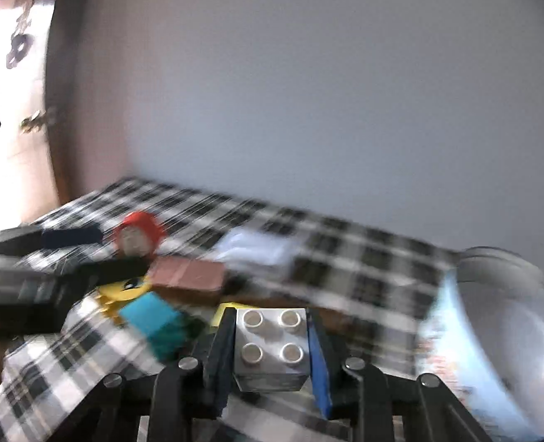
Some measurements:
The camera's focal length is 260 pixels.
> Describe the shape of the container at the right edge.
It is round with an open top.
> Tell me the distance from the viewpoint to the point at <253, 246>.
about 283 mm
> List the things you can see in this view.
I can see a pale studded toy brick between black gripper fingers, several blurry colored blocks, a plaid cloth, a round container and a plain wall.
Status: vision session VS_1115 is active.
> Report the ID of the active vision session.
VS_1115
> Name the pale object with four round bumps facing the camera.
A toy building brick
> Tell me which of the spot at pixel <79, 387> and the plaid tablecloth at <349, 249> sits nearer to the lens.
the spot at pixel <79, 387>
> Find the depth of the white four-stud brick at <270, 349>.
about 98 mm
